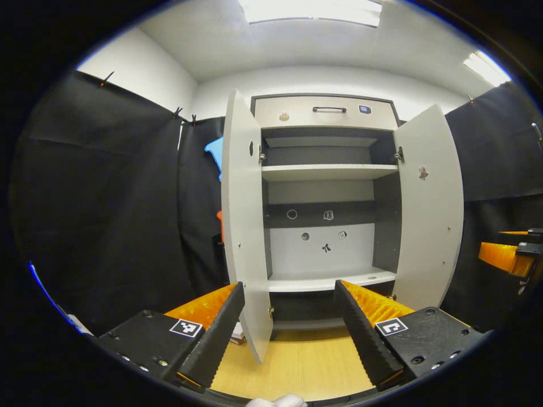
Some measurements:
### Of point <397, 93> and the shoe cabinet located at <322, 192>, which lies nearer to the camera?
the shoe cabinet located at <322, 192>

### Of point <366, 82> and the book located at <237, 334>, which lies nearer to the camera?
the book located at <237, 334>

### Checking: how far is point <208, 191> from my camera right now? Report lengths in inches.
38.4 in

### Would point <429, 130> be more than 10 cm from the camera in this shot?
yes

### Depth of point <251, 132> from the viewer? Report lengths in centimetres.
41.1 cm

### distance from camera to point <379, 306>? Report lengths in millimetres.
83 mm

